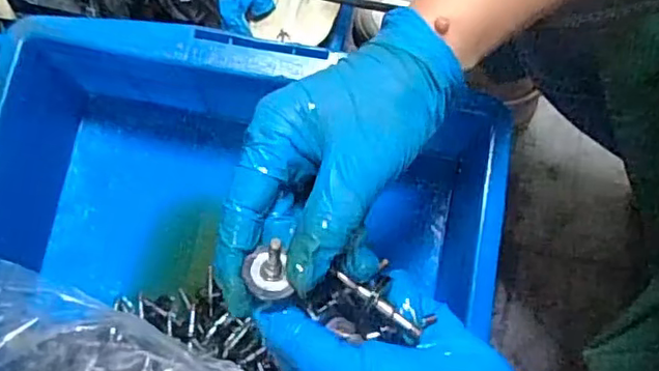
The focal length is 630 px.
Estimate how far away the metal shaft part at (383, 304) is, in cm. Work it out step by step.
Edges: (335, 271), (420, 334)
True span ≈ 4.6 cm
Span in pixels = sqrt((420 - 335)^2 + (334 - 271)^2) = 106 px
Distance from the camera = focal length * true span / span in pixels = 630 * 4.6 / 106 = 27.3 cm
